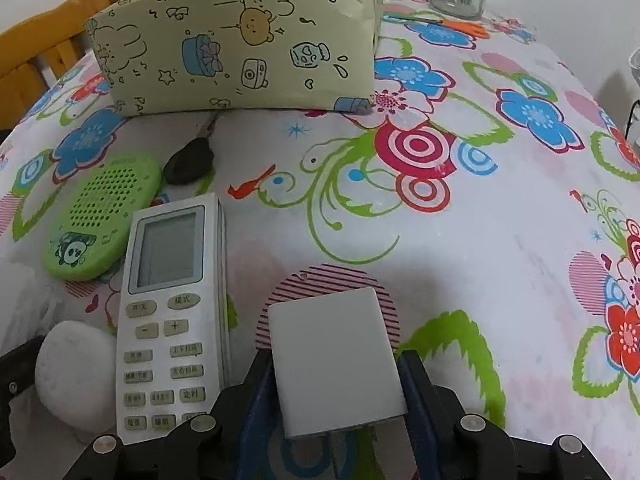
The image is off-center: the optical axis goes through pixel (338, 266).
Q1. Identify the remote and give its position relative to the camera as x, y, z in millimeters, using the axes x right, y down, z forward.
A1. (-63, 15, 115)

